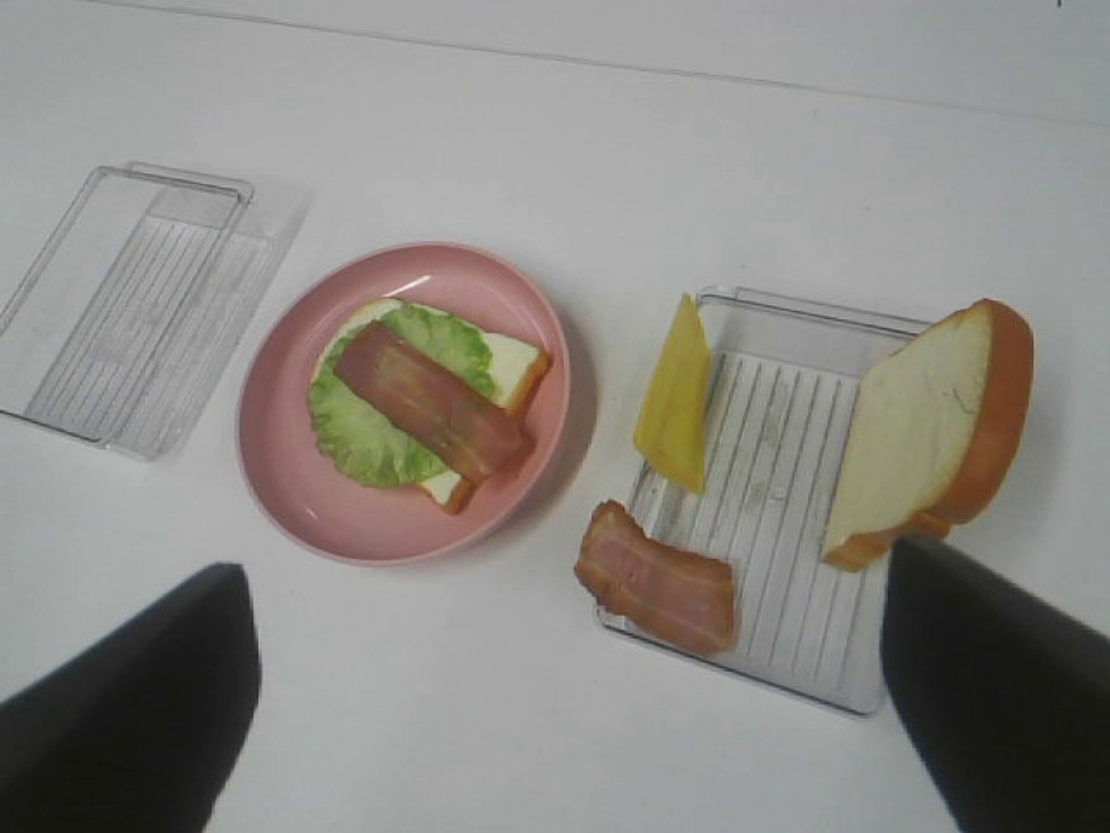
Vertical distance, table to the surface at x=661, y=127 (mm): 0
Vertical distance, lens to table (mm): 465
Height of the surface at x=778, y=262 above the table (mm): 0
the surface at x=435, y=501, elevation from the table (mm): 20
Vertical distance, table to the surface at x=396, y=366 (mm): 33
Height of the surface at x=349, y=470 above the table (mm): 24
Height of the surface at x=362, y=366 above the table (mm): 34
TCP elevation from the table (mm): 345
